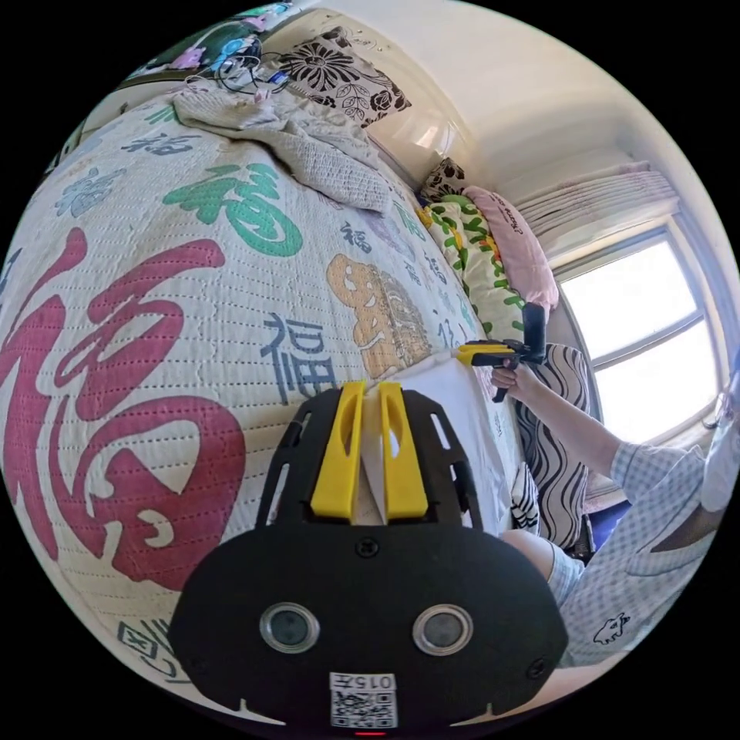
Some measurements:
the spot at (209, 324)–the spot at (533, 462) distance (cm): 118
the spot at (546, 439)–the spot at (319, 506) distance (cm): 108
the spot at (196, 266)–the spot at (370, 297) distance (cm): 19
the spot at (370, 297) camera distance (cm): 25
